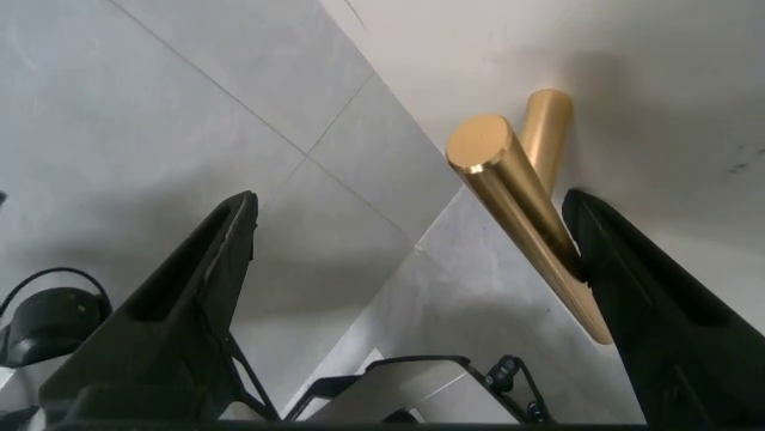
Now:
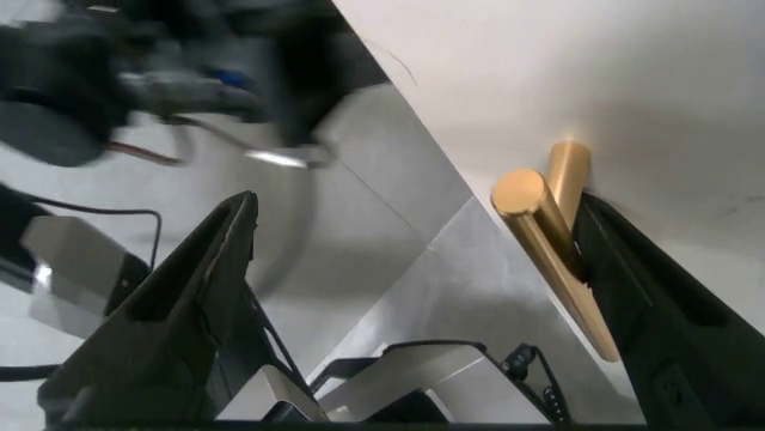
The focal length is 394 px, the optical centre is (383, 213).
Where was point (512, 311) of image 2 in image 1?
[503, 310]
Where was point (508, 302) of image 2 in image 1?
[499, 300]
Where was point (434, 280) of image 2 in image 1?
[423, 281]
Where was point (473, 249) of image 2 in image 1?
[461, 247]
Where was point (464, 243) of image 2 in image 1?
[451, 241]
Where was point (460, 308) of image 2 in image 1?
[451, 308]
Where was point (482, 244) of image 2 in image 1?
[470, 242]
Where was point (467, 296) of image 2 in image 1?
[458, 295]
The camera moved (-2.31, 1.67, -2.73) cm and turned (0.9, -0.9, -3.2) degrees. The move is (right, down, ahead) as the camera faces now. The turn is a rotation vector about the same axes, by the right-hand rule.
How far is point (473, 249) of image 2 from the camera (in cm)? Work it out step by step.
Same point in image 1: (461, 247)
Lens distortion: small
Without the rotation = (461, 247) rotated by (-0.9, 0.9, 3.2) degrees = (465, 258)
Disparity in y = 258 - 249 = 9 px, too small to triangulate
Depth by eye ~ 91.2 cm
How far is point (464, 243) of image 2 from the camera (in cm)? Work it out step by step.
Same point in image 1: (451, 241)
Lens distortion: small
Without the rotation = (451, 241) rotated by (-0.9, 0.9, 3.2) degrees = (456, 251)
Disparity in x = 456 - 464 = -8 px, too small to triangulate
Depth by eye ~ 93.4 cm
